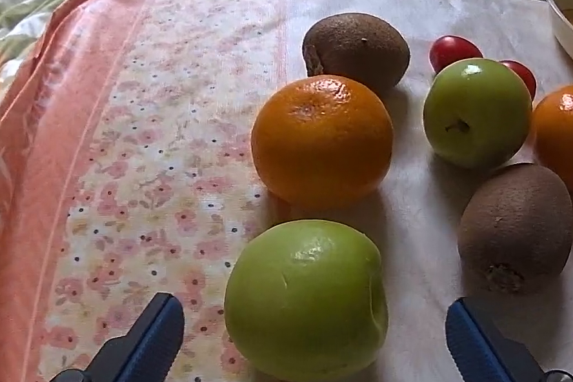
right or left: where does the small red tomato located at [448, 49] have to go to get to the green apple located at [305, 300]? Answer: left
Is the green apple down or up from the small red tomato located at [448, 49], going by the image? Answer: down
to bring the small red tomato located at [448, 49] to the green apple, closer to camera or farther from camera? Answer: closer
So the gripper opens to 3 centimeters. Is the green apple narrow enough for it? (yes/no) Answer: no
